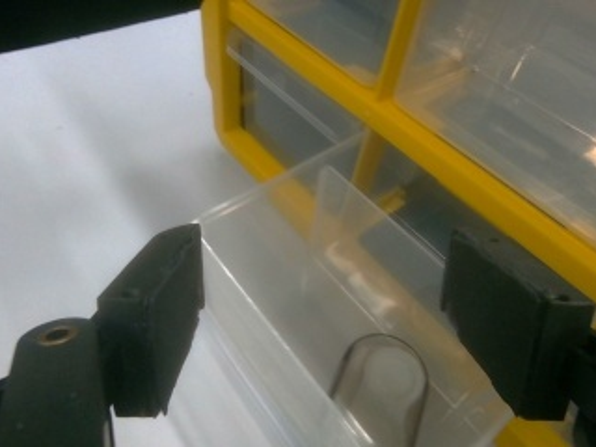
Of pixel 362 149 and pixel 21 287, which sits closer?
pixel 362 149

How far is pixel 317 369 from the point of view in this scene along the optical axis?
225 mm

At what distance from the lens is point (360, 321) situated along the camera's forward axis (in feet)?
0.812

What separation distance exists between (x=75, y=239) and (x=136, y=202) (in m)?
0.048

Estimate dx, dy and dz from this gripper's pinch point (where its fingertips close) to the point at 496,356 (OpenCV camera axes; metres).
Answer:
(0.032, 0.019, -0.035)

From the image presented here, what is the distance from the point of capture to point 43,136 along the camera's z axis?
317 mm

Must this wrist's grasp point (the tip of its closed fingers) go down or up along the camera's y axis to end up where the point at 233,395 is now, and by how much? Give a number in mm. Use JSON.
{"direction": "down", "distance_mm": 85}

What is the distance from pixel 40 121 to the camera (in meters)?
0.327

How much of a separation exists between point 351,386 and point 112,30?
42.2 centimetres

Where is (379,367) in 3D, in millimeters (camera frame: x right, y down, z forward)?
(46, 82, 230)

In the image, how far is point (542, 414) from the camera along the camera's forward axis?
0.071 metres

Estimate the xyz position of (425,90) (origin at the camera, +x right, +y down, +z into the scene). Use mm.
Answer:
(53, -56, 171)

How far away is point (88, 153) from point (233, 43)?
0.491 ft

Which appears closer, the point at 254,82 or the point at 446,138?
the point at 446,138

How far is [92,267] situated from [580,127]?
258 millimetres

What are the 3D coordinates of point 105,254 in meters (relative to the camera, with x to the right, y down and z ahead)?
(-0.125, 0.020, 0.258)

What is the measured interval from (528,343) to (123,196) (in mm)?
278

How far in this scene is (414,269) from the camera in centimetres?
17.6

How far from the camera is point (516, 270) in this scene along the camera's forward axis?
0.075 metres

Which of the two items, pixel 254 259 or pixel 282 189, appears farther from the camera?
pixel 254 259

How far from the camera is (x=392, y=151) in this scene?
0.198m

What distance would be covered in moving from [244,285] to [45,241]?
0.442 feet

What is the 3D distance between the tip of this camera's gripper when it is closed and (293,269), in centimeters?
15.5

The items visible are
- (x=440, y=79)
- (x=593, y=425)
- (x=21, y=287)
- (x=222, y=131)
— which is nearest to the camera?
(x=593, y=425)

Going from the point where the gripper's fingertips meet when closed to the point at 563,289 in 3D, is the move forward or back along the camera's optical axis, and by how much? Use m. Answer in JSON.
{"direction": "back", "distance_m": 0.044}

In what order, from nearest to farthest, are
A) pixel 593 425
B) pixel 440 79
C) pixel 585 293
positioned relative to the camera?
pixel 593 425
pixel 585 293
pixel 440 79

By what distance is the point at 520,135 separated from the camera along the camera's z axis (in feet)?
0.487
